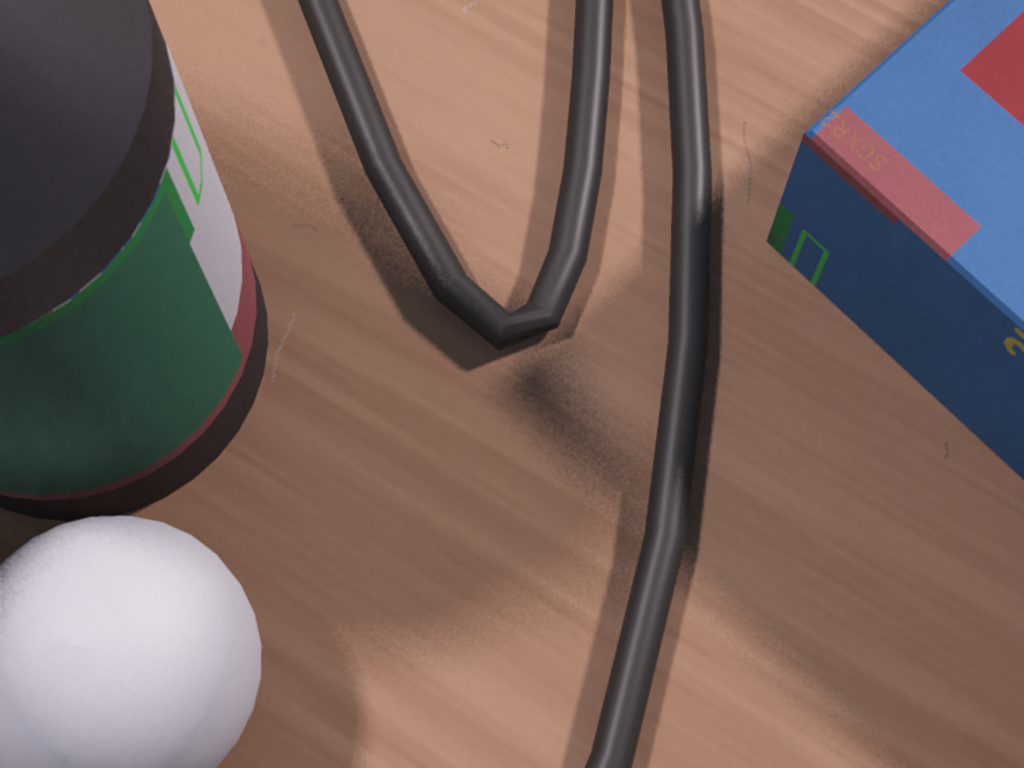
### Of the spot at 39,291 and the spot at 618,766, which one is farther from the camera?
the spot at 618,766

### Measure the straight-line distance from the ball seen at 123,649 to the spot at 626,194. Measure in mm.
123 mm

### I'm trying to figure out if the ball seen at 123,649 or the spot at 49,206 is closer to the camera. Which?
the spot at 49,206

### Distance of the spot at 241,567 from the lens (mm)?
292 mm

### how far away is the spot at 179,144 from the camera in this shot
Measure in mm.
225 mm

